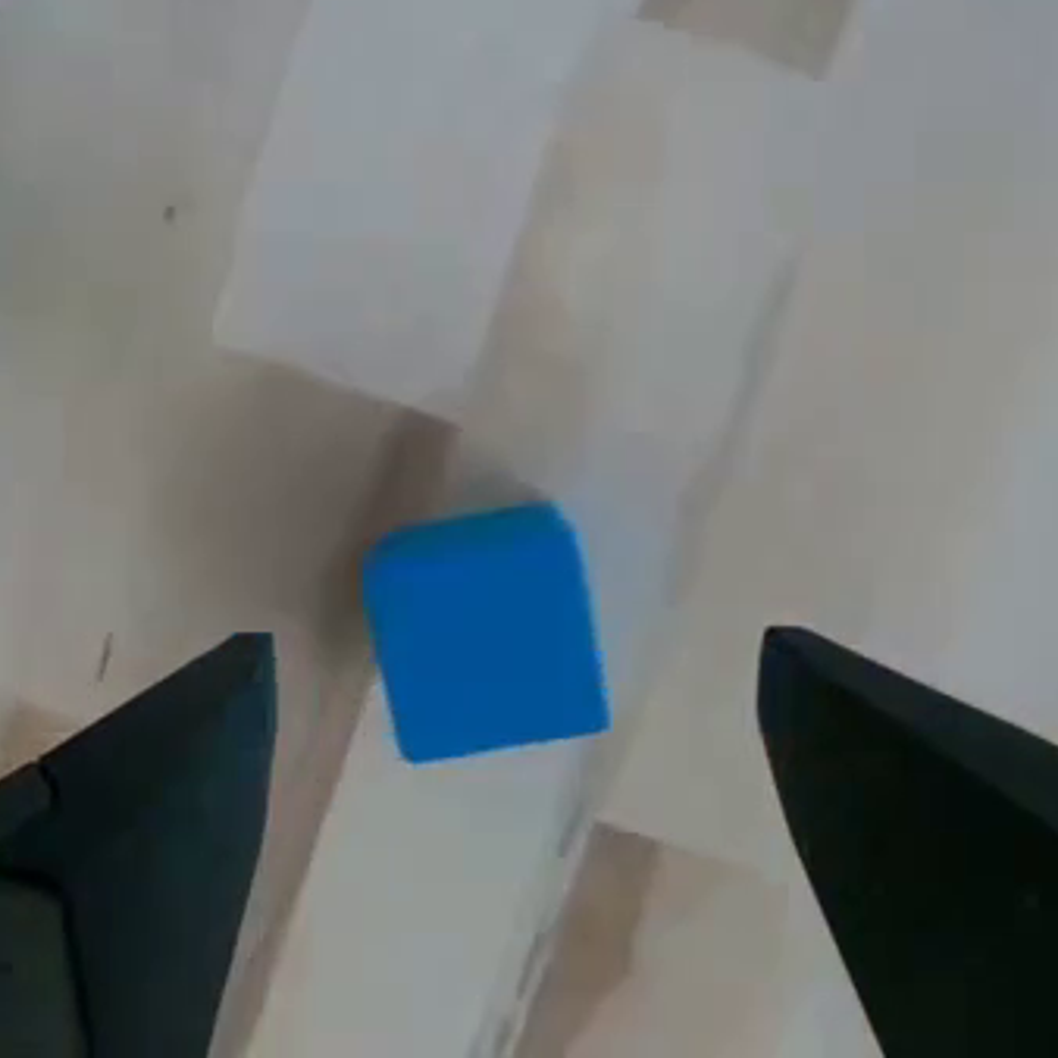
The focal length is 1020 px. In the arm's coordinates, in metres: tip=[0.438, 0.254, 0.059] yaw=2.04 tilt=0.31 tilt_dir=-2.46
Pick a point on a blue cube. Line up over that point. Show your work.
Blue cube: pixel (486, 633)
Spot straight below the gripper: (522, 614)
Gap right in the image: about -0.005 m
Gap up in the image: about -0.003 m
Image right, in the arm's axes = (cos(yaw), sin(yaw)) = (cos(2.04), sin(2.04)) = (-0.452, 0.892)
Image up, in the arm's axes = (-sin(yaw), cos(yaw)) = (-0.892, -0.452)
Move = gap right * image right + gap up * image up = -0.005 * (-0.452, 0.892) + (-0.003) * (-0.892, -0.452) = (0.005, -0.003) m
Target = tip + move = (0.438, 0.254) + (0.005, -0.003) = (0.443, 0.251) m
Length of the move = sqrt(0.005^2 + (-0.003)^2) = 0.006 m
Already lined up (within 0.02 m)? 0.006 < 0.02, so yes
